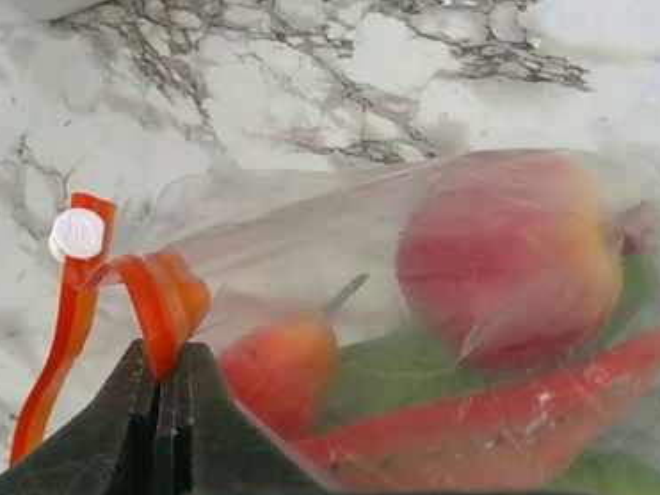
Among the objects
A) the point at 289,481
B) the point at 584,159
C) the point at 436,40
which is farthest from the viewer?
the point at 436,40

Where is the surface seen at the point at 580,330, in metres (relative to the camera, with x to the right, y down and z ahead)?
(0.091, 0.031, 0.302)

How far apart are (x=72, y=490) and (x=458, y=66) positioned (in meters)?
0.370

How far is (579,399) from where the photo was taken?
294mm

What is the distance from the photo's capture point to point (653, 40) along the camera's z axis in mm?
387

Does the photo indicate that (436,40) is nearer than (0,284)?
Yes

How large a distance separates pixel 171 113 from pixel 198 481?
1.326ft

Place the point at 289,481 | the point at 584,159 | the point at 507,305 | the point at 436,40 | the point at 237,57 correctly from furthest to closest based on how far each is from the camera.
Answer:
the point at 237,57 → the point at 436,40 → the point at 584,159 → the point at 507,305 → the point at 289,481

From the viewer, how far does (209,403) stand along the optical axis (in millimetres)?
104

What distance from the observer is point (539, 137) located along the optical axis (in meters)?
0.389

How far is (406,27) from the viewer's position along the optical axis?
1.407 ft

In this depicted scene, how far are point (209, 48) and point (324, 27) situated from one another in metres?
0.073

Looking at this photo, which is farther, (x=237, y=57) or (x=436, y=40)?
(x=237, y=57)

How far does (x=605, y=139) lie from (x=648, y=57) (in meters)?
0.044

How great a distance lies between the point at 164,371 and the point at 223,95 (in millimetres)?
349

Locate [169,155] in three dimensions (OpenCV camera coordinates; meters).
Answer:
(-0.096, -0.054, 0.450)

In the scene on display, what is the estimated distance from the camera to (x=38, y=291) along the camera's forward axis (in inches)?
17.72

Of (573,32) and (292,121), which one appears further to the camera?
(292,121)

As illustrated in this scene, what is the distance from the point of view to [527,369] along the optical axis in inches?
11.64

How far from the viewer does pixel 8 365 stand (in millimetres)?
441

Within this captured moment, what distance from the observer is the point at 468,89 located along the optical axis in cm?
40.8

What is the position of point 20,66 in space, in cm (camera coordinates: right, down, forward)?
(-21.5, -12.6, 51.1)

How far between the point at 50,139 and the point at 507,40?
282 mm
